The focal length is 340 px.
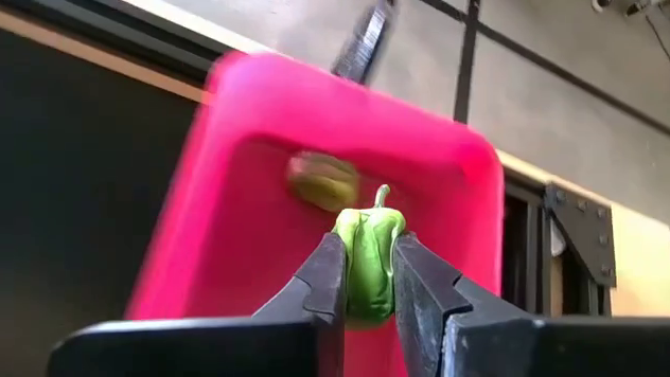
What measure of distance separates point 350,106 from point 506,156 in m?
0.138

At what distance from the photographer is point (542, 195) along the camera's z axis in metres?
0.232

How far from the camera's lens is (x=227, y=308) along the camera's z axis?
0.163 meters

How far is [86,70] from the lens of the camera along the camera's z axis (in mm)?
174

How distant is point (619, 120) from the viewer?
1.815m

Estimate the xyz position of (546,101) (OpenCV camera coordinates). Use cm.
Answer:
(102.6, -42.4, 164.2)

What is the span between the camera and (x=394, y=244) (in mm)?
95

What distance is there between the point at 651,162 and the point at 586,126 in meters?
0.476

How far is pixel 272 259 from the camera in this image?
17.5 centimetres

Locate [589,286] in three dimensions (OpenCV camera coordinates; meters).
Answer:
(0.170, 0.065, 0.224)

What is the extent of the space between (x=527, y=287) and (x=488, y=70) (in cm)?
158.3

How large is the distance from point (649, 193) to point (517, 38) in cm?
104.6

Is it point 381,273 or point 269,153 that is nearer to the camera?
point 381,273

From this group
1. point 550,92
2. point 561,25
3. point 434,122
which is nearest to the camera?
point 434,122

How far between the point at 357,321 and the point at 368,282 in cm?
1.2

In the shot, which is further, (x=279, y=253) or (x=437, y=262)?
(x=279, y=253)

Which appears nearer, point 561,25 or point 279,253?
point 279,253

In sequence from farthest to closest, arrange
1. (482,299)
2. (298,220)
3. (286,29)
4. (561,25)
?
(561,25)
(286,29)
(298,220)
(482,299)

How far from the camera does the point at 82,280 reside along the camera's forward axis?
0.493ft

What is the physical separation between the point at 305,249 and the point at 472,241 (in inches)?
3.27

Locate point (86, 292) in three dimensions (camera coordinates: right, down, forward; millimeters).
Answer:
(-107, 45, 150)

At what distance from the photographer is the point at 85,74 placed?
0.569 ft

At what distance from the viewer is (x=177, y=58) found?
0.581ft
